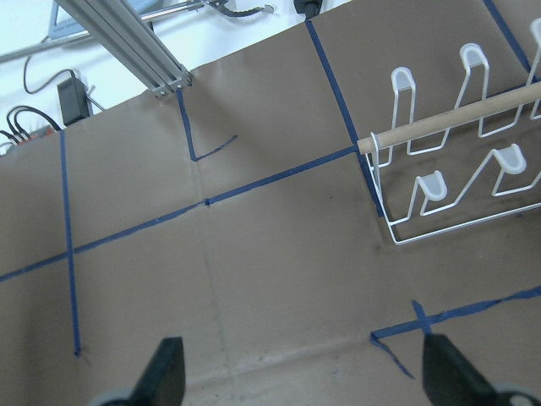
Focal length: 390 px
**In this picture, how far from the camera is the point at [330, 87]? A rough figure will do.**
Approximately 58 centimetres.

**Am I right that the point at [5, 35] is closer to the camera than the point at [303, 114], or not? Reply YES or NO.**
NO.

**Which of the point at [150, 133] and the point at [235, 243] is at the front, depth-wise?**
The point at [235, 243].

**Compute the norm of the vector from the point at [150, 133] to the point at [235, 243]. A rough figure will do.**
Approximately 25 centimetres.

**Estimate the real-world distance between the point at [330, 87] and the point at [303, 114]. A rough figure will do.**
Approximately 6 centimetres.

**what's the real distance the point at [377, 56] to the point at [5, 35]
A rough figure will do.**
Approximately 94 centimetres.

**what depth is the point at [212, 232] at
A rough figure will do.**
Approximately 57 centimetres.

